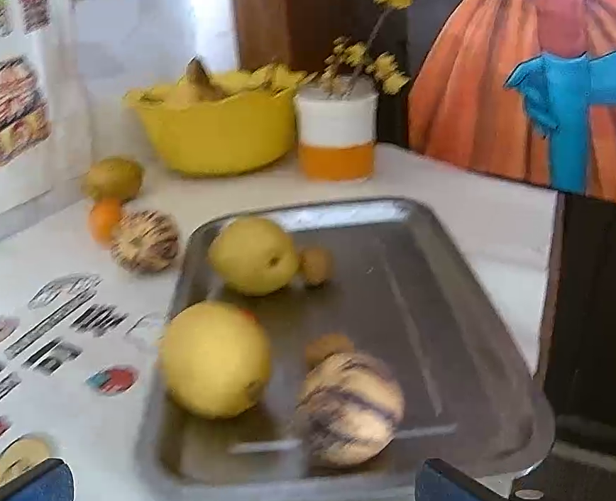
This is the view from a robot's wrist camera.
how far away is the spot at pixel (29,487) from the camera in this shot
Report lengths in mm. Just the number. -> 89
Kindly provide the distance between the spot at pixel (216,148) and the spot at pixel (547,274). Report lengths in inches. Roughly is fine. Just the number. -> 14
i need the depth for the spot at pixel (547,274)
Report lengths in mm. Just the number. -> 362
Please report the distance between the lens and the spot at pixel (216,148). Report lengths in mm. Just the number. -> 548
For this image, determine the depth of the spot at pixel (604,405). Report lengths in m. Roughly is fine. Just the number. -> 0.90
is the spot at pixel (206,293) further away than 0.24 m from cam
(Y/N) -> Y.
